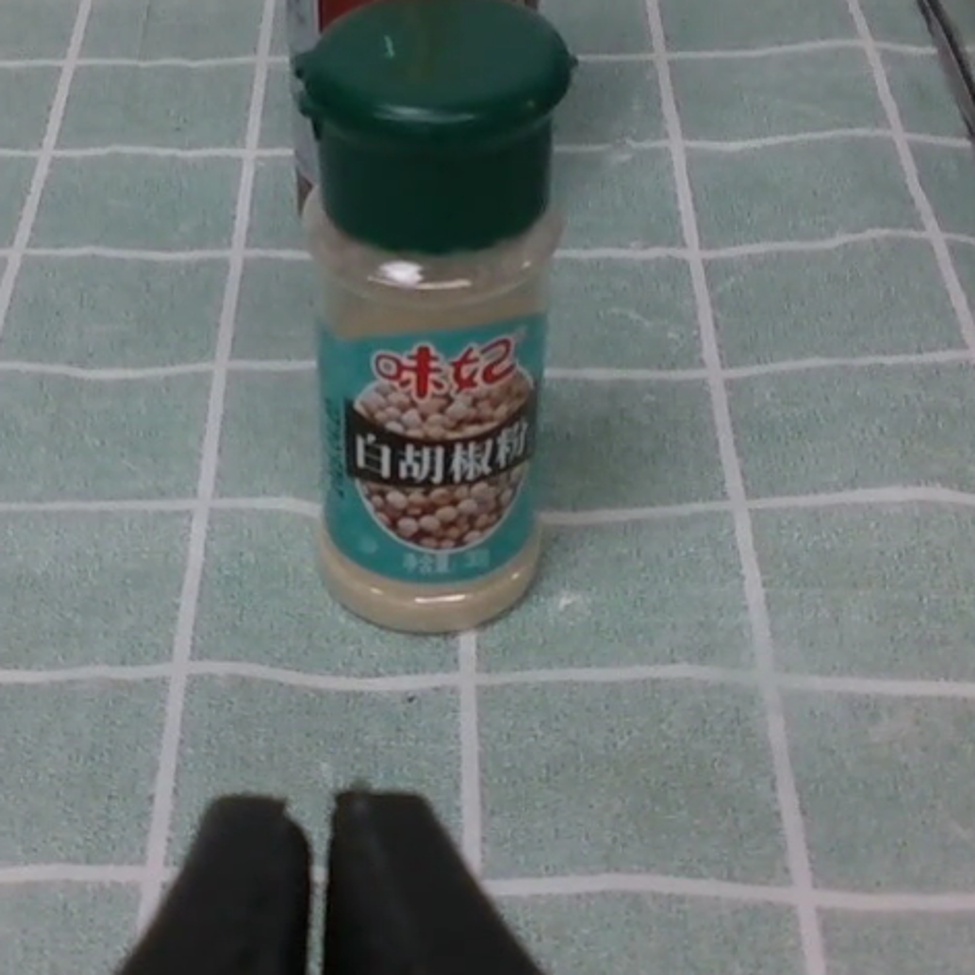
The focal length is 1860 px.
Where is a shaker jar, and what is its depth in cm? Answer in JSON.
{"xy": [436, 69], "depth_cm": 25.2}
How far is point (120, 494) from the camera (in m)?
0.343
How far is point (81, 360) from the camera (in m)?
0.372
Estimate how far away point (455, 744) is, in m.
0.295
